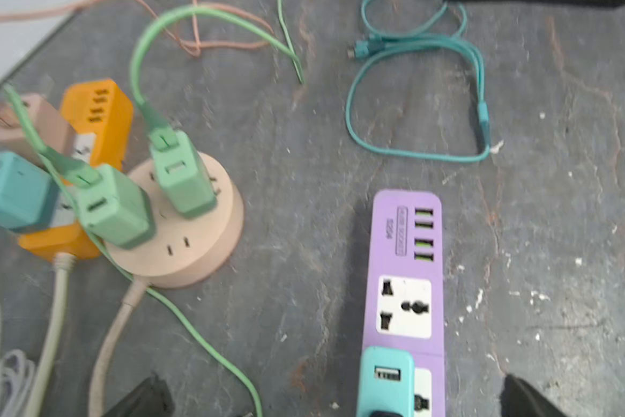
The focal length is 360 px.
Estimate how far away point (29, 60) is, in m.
0.418
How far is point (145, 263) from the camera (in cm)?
25.7
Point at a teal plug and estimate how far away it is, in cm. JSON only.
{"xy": [383, 399], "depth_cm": 16.5}
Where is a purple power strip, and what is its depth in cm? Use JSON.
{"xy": [406, 307], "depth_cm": 22.7}
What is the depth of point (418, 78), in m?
0.356
